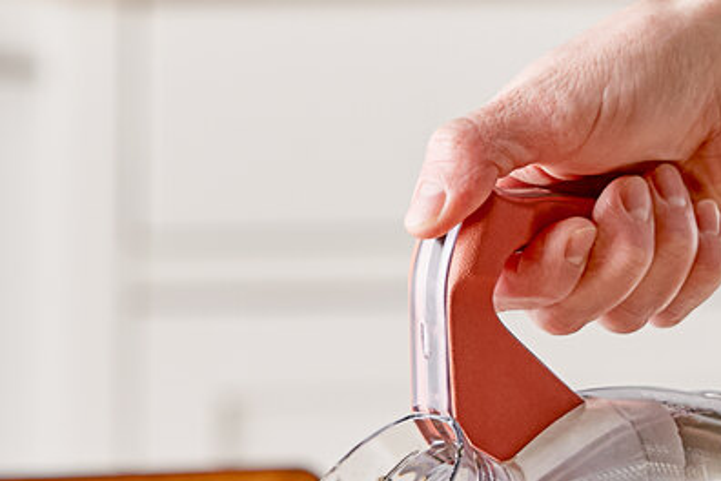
[request] Identify whichever of point column 714, row 50 and the orange plastic handle at column 481, row 337 lies farther from the camera.
[reply] point column 714, row 50
[request] Give the depth of point column 663, row 102 relative to the camera. A rough figure will do. Say it as you would aloud.
[reply] one thousand seventy-seven millimetres
[request] Depth of point column 485, row 188 from the viewer? A rough figure will do. Say it as you would aloud.
[reply] nine hundred thirty millimetres
